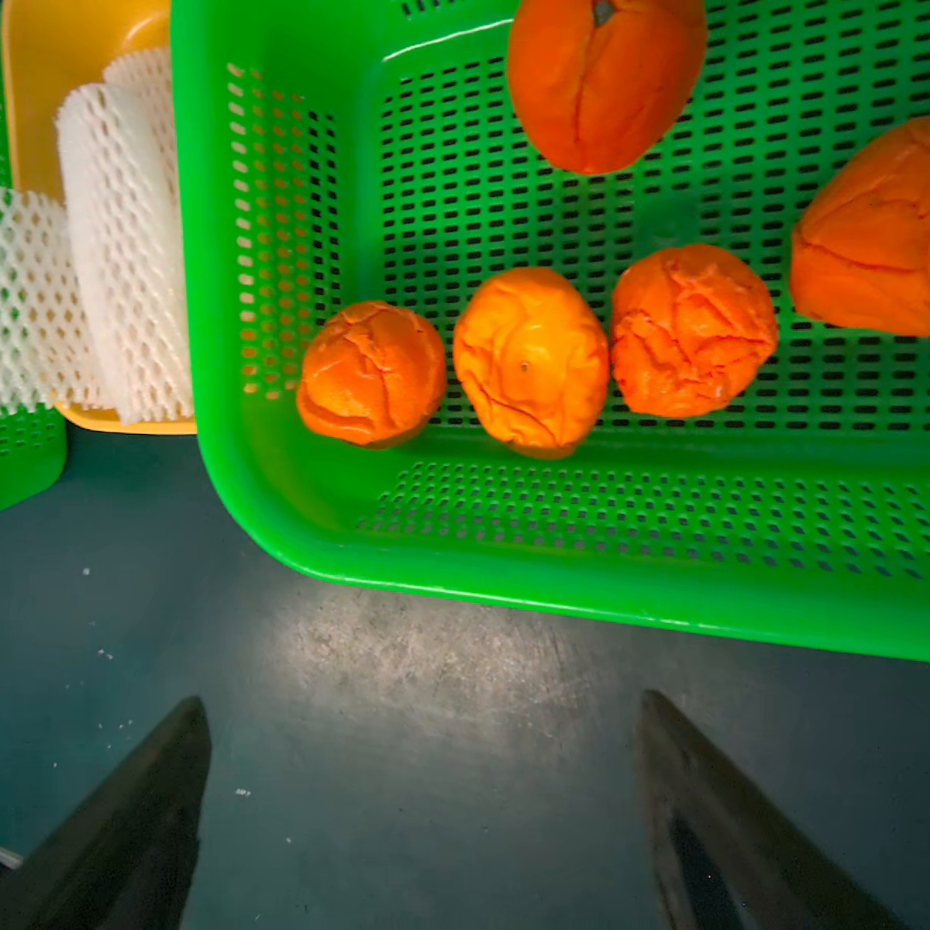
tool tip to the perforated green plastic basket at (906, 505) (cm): 20.3
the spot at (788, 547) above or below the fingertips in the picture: above
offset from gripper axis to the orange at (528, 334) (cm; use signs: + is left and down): [-4.6, -3.0]
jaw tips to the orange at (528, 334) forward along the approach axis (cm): 14.1
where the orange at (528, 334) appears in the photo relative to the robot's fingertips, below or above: above
